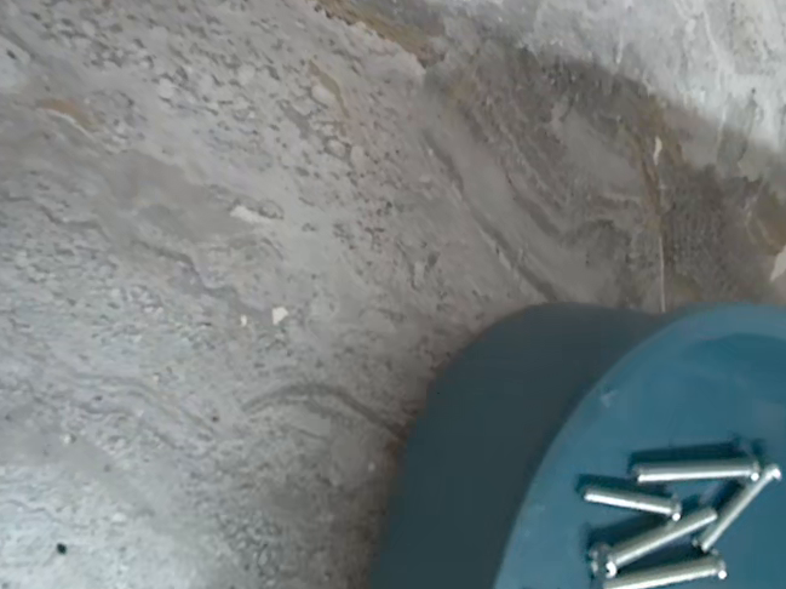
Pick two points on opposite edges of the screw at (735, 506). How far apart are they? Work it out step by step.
True size ≈ 3.3 cm
Opposite edges: (697, 546), (776, 465)
Size in pixels = √((776 - 697)² + (546 - 465)²) = 113 px
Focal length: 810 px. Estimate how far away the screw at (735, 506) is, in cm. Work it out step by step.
Depth = focal length × true size / size in pixels = 810 × 3.3 / 113 = 23.7 cm
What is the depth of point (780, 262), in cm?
24.9
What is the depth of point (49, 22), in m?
0.15
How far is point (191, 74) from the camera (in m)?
0.16
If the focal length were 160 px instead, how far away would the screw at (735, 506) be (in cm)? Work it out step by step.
Depth = focal length × true size / size in pixels = 160 × 3.3 / 113 = 4.7 cm
